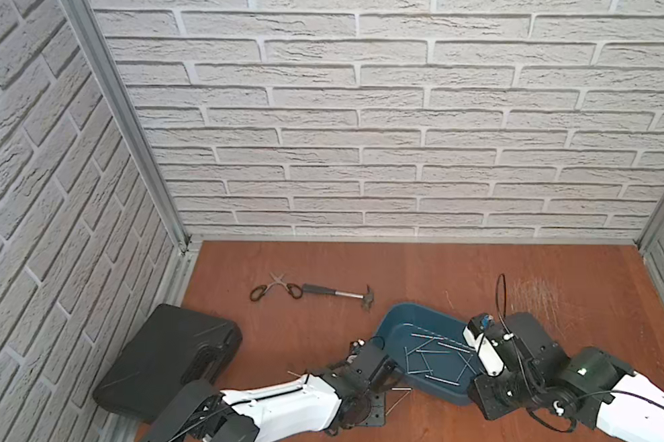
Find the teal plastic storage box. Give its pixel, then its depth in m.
(435, 352), 1.022 m
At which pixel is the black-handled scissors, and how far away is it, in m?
(258, 293), 1.120 m
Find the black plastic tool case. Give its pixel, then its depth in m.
(174, 346), 0.965 m
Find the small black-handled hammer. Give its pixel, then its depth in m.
(367, 298), 1.103 m
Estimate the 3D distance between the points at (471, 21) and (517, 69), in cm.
13.3
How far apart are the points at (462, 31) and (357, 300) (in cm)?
57.8
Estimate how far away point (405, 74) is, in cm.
93.8
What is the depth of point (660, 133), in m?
1.03
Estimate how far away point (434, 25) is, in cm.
86.7
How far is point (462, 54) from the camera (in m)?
0.91
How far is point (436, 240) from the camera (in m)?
1.27
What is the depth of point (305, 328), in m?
1.07
